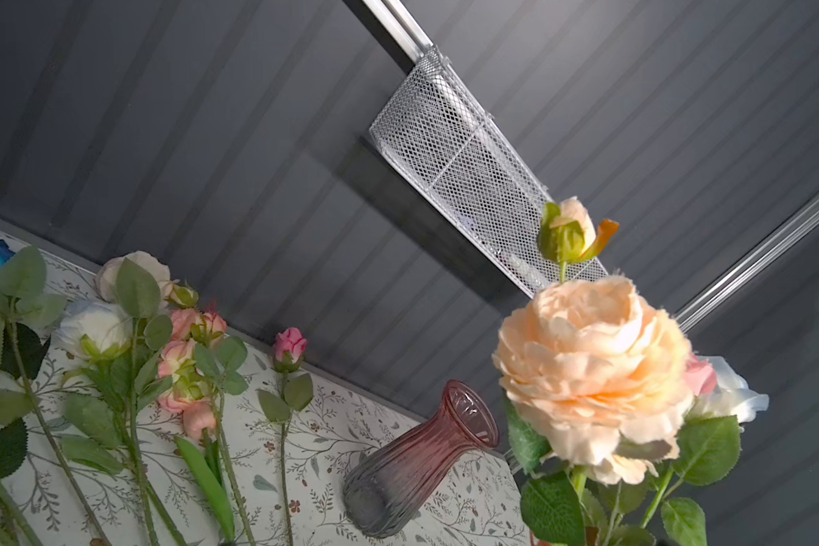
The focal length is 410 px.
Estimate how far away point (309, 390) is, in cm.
62.5
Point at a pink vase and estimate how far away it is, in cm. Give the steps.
Location: (390, 485)
Edge pixels: (354, 522), (484, 403)
Apparent size = √((484 − 354)² + (522 − 403)²) = 176 px
Real size ≈ 22.6 cm
Depth = focal length × real size / apparent size = 410 × 22.6 / 176 = 52.6 cm
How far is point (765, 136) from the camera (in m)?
0.714
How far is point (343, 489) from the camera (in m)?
0.578
